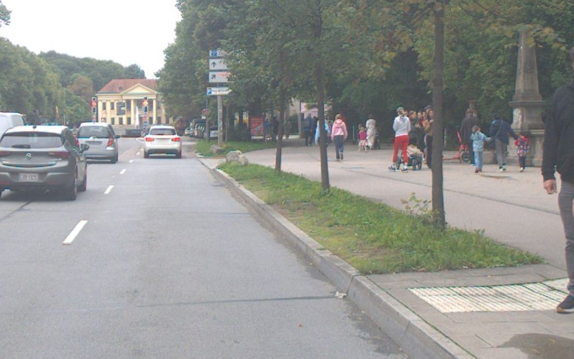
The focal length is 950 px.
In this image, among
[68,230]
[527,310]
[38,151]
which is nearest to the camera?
[527,310]

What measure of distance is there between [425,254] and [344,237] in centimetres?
248

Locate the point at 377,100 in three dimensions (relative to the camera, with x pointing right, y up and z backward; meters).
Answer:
(4.67, 3.94, -50.01)

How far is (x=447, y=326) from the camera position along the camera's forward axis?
657 cm

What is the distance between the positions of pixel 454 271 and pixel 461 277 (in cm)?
21

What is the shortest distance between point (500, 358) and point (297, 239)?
6.86m

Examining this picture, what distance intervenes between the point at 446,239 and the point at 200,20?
4727cm

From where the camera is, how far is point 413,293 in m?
7.75

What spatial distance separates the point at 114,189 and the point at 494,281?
46.1 ft

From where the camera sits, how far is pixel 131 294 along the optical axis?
849cm

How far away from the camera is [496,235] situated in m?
10.6

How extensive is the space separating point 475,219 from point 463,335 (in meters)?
6.18

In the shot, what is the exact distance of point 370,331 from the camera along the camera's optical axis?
7.26 meters

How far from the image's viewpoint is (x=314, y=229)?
485 inches

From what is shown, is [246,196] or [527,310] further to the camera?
[246,196]

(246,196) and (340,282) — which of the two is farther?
(246,196)

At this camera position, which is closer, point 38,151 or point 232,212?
point 232,212

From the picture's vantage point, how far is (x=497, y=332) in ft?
20.9

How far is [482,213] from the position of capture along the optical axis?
43.0 ft

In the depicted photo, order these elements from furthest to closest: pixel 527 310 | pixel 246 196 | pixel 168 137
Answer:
1. pixel 168 137
2. pixel 246 196
3. pixel 527 310

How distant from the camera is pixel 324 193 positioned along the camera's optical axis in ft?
53.6

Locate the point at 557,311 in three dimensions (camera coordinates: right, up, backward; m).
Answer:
(1.91, -0.88, -7.07)

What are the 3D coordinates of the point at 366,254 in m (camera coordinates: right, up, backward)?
(0.79, -0.72, -9.79)
